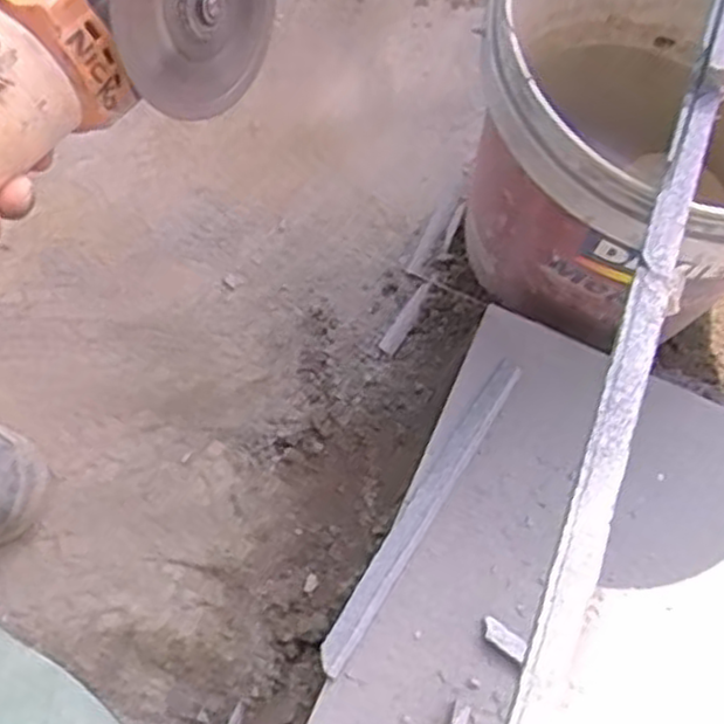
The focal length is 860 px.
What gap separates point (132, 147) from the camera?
0.858 m

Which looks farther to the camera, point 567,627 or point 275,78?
point 275,78

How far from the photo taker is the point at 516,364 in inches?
26.86

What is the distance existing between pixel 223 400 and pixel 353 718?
11.72 inches

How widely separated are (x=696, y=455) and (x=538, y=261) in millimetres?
197

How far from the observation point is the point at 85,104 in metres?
0.381

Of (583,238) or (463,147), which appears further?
(463,147)

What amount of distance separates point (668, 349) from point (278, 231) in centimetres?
38.8

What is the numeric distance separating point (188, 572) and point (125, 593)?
0.166 feet

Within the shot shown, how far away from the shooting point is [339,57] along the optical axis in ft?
2.993

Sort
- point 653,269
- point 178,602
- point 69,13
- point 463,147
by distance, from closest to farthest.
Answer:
point 69,13, point 653,269, point 178,602, point 463,147

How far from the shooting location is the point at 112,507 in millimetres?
747

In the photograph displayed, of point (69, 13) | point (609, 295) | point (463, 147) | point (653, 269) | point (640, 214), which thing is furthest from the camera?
point (463, 147)

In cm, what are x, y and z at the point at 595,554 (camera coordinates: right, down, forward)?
(10.2, 8.4, 37.5)

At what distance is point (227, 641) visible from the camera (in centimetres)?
71.0

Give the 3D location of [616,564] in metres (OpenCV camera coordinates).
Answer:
(0.189, 0.149, 0.634)

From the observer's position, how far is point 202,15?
385 mm

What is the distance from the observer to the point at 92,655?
70.1cm

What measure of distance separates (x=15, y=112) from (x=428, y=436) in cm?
43.3

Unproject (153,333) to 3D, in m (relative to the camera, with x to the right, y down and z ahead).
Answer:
(-0.187, -0.027, 0.799)

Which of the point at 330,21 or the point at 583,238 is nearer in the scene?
the point at 583,238

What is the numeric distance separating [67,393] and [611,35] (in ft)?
1.858

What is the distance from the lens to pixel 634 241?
0.544 meters
